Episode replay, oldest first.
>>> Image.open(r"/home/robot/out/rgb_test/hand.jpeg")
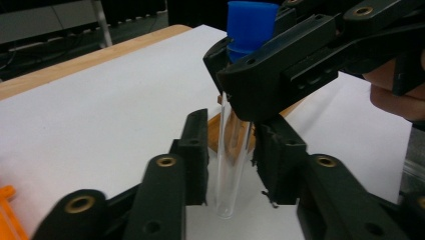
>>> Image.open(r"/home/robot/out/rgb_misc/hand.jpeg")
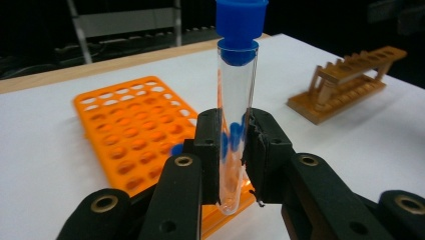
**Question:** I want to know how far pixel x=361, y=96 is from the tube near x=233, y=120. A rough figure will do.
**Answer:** Roughly 44 centimeters in a straight line.

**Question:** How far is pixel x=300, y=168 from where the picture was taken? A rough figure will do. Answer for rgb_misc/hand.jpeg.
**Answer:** Pixel x=300, y=168 sits about 7 centimeters away.

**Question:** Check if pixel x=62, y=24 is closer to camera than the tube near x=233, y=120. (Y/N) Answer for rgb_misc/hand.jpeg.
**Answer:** N

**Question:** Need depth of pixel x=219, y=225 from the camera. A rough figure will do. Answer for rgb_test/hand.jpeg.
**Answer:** It's 21 centimeters away.

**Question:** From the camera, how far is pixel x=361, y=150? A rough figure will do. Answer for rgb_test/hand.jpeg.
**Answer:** Depth: 29 centimeters.

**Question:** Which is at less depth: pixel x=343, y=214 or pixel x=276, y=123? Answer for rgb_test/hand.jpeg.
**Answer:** Pixel x=343, y=214 is closer.

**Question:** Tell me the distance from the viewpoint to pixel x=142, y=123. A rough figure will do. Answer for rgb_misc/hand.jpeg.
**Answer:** I'd estimate 26 centimeters.

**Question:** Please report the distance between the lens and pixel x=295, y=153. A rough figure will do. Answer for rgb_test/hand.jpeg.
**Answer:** The camera is 7 centimeters from pixel x=295, y=153.

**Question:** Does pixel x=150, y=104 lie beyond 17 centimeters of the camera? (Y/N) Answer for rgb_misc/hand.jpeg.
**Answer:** Y

